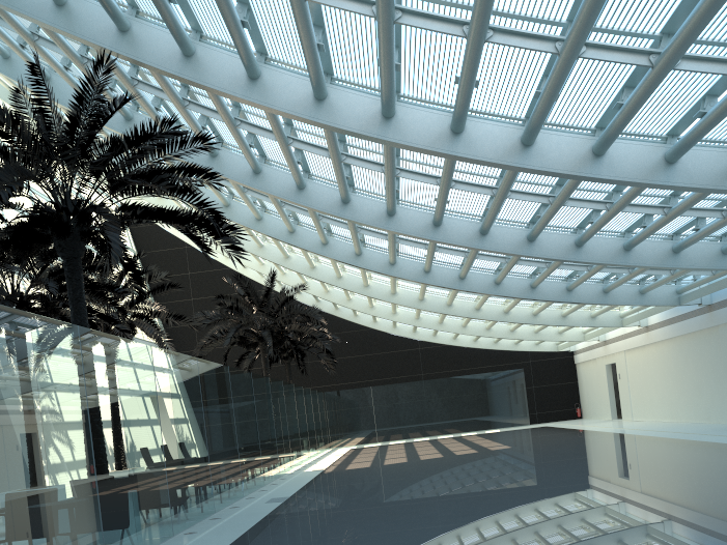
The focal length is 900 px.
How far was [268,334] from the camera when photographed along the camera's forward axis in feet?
99.0

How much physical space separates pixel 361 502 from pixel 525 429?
25136mm

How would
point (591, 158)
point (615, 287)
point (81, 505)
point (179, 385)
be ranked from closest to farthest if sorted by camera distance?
point (81, 505) < point (591, 158) < point (179, 385) < point (615, 287)

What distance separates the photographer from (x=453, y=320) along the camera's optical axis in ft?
120

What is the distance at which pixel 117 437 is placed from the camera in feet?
33.6

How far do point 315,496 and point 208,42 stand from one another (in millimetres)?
8036

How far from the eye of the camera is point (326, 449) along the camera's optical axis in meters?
38.4

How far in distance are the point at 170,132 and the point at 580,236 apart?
29.0 ft

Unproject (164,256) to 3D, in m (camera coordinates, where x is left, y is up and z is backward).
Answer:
(9.62, 0.73, -44.21)

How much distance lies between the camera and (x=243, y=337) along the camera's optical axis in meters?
31.5

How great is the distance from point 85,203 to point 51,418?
4.62 metres

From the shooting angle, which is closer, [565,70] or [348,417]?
[565,70]

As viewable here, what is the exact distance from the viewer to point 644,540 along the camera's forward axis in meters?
7.77

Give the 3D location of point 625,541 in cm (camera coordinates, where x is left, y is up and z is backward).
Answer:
(-234, -238, -782)

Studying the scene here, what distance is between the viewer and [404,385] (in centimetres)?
4150

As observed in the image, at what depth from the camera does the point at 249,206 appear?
77.0 ft

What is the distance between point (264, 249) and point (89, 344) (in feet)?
70.0

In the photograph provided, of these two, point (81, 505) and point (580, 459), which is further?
point (580, 459)

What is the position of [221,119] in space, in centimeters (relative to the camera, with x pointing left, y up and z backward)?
(244, 258, -1610)

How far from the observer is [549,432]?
32367 mm

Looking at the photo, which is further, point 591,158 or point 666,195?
point 666,195

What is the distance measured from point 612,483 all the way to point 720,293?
12367 mm

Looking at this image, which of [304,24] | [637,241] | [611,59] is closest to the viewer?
[611,59]
